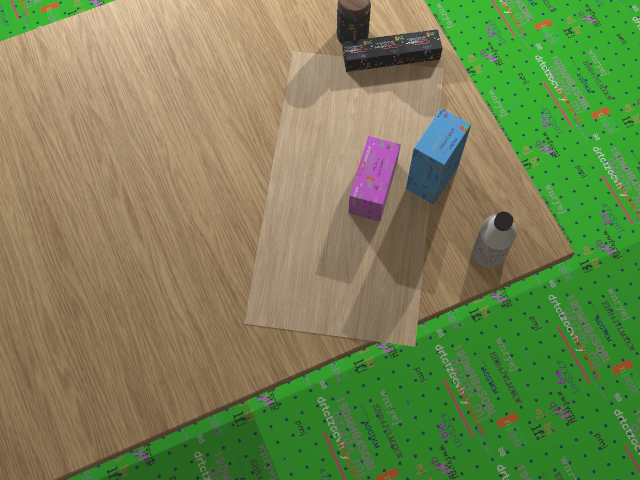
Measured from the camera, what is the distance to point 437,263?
1.608 meters

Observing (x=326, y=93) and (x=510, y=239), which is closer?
(x=510, y=239)

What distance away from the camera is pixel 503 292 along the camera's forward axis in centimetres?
242.9

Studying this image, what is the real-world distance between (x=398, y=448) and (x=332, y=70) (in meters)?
1.014

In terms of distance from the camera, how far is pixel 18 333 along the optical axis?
1561mm

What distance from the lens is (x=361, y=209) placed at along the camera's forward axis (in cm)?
161.2

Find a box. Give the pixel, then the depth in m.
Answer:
(392, 50), 1.730 m

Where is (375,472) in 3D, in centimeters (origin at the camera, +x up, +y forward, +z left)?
(-58.1, 225.1, -13.9)

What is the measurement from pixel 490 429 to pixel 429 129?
3.424 ft

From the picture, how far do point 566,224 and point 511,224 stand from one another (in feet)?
3.583

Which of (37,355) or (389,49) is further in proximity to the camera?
(389,49)

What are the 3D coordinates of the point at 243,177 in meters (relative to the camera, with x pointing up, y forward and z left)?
(0.116, 1.674, 0.142)

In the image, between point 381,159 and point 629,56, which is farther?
point 629,56

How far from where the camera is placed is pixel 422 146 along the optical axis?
4.975 feet

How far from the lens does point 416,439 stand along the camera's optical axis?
2.281 meters

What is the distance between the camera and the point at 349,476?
224.7 cm

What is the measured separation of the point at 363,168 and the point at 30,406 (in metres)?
0.699

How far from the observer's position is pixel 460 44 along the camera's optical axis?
2729mm
